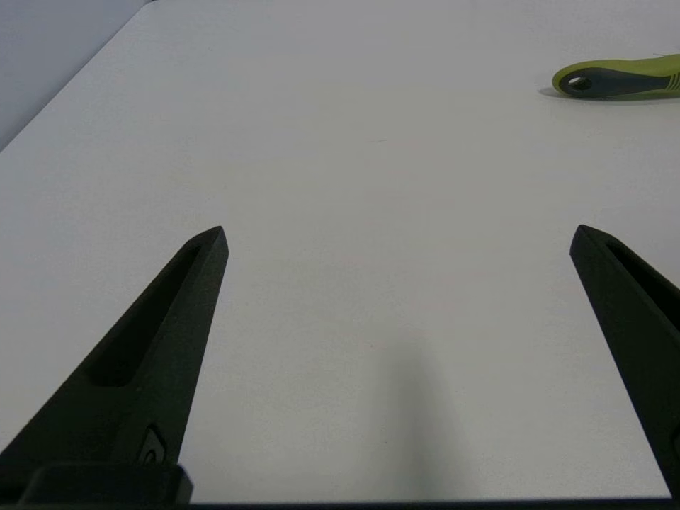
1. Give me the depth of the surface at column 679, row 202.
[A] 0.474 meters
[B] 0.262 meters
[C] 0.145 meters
[B] 0.262 meters
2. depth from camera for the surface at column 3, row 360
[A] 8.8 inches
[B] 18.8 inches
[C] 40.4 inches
[A] 8.8 inches
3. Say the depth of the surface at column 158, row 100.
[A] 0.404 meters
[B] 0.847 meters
[A] 0.404 meters
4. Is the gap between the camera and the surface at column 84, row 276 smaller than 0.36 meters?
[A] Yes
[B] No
[A] Yes
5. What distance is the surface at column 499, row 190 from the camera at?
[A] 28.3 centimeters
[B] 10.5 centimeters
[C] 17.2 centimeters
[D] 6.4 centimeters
[A] 28.3 centimeters
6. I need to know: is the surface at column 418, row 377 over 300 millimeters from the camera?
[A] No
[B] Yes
[A] No
